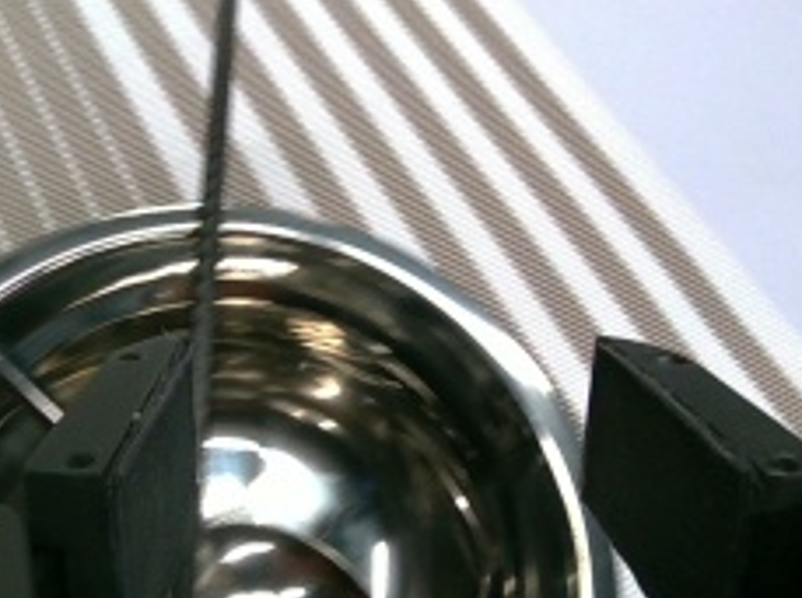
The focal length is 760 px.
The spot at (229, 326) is 31 mm above the tabletop.
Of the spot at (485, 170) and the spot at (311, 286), the spot at (311, 286) is higher.
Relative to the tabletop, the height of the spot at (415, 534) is 18 mm.
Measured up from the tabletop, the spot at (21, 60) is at 0 mm.
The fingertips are 80 mm off the tabletop.
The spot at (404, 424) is 27 mm above the tabletop.
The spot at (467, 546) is 26 mm above the tabletop.
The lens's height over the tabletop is 182 mm.
